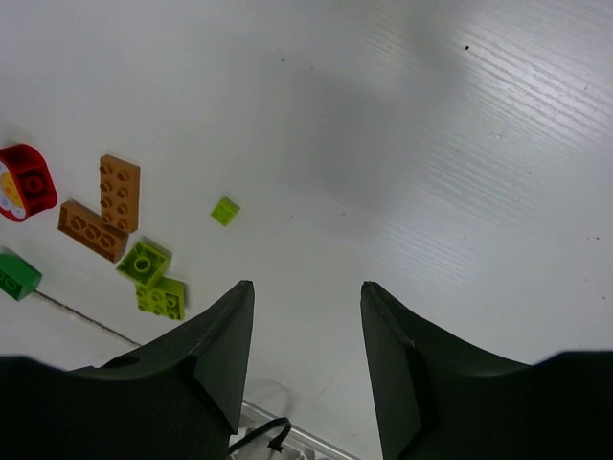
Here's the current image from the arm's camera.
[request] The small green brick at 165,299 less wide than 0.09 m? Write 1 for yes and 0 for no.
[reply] 1
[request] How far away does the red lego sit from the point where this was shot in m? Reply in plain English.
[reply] Looks like 0.327 m.
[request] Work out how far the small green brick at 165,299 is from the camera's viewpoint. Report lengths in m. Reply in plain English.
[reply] Roughly 0.349 m from the viewpoint.
